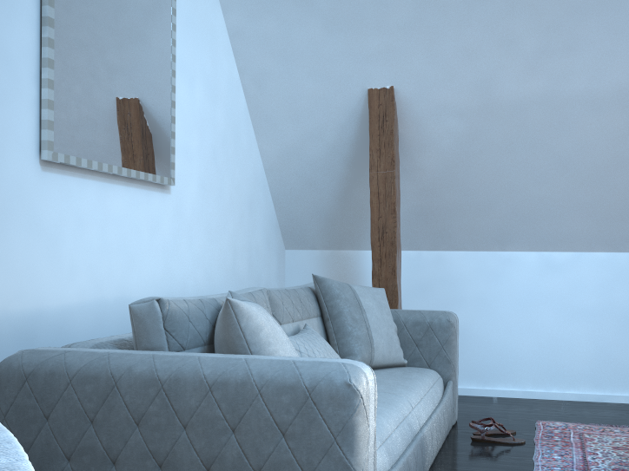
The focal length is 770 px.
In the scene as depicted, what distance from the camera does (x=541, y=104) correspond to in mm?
4234

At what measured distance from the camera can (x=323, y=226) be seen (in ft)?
16.9

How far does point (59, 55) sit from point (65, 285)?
2.76 ft

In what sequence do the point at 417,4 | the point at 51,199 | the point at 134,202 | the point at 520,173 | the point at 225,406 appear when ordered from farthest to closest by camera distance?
the point at 520,173 → the point at 417,4 → the point at 134,202 → the point at 51,199 → the point at 225,406

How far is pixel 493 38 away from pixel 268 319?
2393mm

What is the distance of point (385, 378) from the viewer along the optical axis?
3.49m

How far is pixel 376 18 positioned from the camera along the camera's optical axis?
13.6 feet

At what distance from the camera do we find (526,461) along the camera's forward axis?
3321mm

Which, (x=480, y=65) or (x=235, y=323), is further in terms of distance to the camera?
(x=480, y=65)

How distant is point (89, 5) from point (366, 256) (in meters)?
2.67

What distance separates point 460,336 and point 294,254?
1274 millimetres

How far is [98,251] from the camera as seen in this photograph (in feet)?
10.3

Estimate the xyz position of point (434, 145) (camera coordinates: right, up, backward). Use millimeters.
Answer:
(714, 535, -4558)

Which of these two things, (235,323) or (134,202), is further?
(134,202)

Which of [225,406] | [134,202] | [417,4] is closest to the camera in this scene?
[225,406]

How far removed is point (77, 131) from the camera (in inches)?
117

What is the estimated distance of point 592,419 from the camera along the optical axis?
13.8ft

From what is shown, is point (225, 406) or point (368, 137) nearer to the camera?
point (225, 406)

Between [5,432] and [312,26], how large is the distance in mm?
3558

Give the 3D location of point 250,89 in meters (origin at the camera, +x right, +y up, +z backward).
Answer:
(-0.37, 0.86, -4.62)

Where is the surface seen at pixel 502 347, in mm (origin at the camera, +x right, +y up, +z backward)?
(1223, -728, -4919)

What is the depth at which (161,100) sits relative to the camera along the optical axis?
359 centimetres

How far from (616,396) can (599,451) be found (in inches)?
53.7
